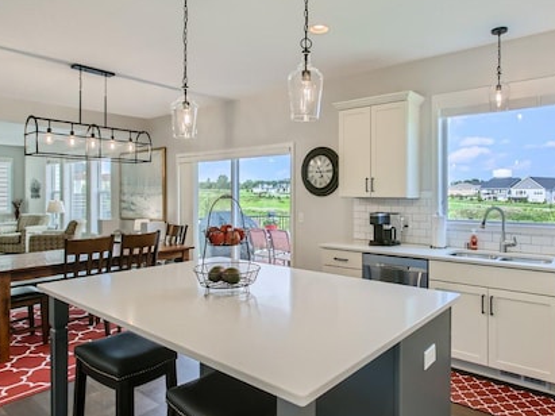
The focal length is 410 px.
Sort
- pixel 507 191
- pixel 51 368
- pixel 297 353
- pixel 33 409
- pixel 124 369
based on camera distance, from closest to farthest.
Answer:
pixel 297 353, pixel 124 369, pixel 51 368, pixel 33 409, pixel 507 191

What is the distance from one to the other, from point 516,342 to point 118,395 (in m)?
2.56

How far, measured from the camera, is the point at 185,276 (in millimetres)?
2503

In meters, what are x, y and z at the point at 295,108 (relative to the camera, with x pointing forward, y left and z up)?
(2.11, -0.10, 0.52)

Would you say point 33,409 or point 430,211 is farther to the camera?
point 430,211

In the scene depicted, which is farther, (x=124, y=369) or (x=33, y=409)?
(x=33, y=409)

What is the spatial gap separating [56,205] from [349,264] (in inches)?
303

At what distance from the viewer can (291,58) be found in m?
3.86

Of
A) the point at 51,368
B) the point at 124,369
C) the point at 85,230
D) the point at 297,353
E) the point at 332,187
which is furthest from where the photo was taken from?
the point at 85,230

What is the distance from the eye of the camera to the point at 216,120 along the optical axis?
233 inches

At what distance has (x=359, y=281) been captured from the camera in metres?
2.28

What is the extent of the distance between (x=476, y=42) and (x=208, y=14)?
2.20m

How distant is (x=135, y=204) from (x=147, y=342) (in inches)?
218

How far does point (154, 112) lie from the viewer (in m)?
6.57

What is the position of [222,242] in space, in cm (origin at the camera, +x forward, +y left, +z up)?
(206, 27, -17)

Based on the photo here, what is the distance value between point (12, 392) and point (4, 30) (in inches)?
106

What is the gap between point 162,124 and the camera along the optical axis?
6.84 meters

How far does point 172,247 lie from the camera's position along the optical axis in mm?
4914

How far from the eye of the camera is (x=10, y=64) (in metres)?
4.10

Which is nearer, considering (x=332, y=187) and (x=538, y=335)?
(x=538, y=335)

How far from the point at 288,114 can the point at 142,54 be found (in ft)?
5.85

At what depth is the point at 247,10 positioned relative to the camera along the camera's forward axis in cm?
284

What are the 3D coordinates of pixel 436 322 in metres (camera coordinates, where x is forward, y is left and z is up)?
(1.78, -0.71, -0.51)
